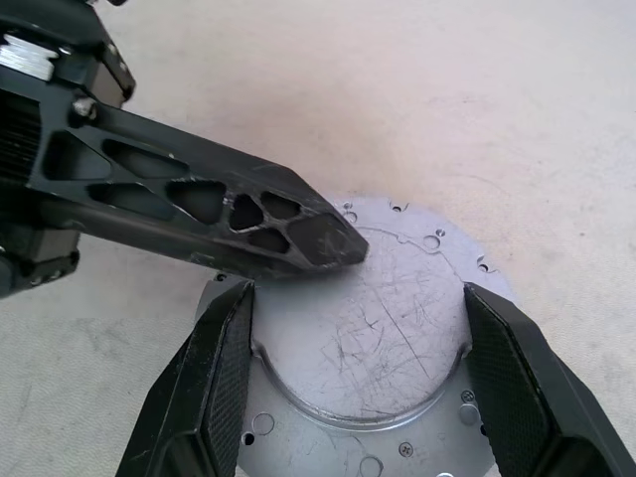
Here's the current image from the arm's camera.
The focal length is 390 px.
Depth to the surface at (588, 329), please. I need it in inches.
5 in

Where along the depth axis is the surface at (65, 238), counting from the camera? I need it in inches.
3 in

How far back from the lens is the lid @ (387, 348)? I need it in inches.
4 in

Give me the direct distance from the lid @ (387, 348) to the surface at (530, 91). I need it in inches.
6 in

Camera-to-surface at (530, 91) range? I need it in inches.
7 in

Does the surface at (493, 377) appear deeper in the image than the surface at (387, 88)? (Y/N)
N

